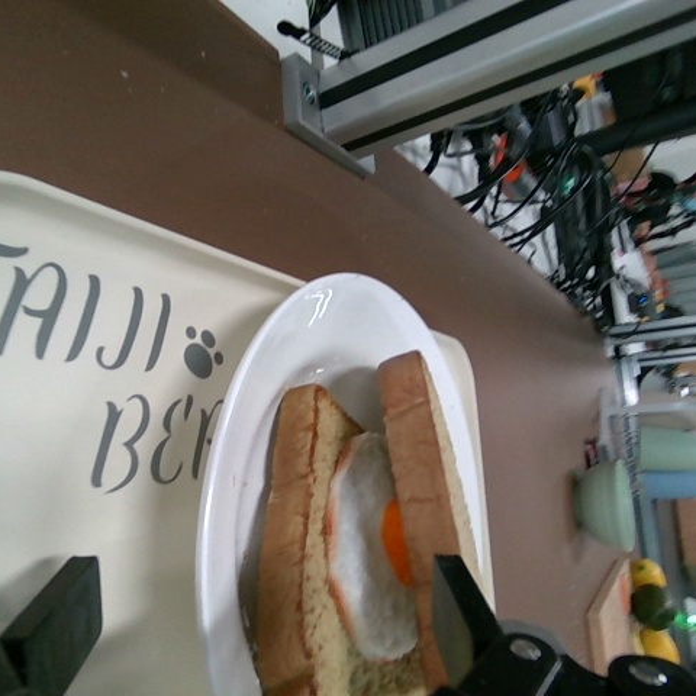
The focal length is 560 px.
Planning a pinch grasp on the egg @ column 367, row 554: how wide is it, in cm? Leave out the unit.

2.7

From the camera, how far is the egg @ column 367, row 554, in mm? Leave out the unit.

211

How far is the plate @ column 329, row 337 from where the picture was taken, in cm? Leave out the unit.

24.3

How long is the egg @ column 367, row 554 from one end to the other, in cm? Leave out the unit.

8.0

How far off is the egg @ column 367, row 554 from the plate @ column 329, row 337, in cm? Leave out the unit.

9.0

